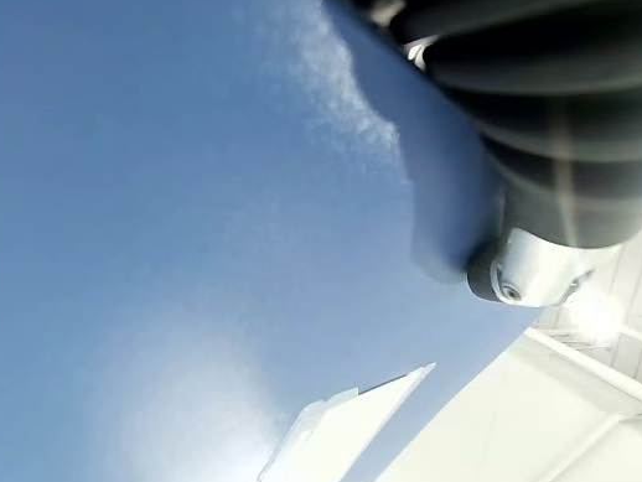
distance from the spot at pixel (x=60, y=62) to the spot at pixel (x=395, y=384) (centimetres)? approximately 13.9 cm
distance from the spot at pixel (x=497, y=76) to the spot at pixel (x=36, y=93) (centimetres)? approximately 6.5 cm
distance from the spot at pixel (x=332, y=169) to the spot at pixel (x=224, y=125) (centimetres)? approximately 2.1 cm
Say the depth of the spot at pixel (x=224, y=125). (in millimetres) approximately 60 mm
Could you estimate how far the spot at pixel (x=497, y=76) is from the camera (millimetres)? approximately 62 mm
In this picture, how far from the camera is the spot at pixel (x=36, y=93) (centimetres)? approximately 5.0 cm
